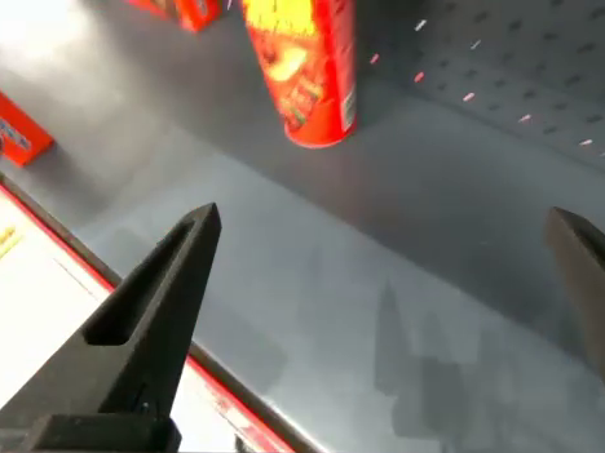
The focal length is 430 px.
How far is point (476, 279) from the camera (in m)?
0.32
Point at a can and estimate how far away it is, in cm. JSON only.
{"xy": [300, 30], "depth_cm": 28.3}
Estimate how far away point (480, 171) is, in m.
0.36
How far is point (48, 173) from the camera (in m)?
0.41
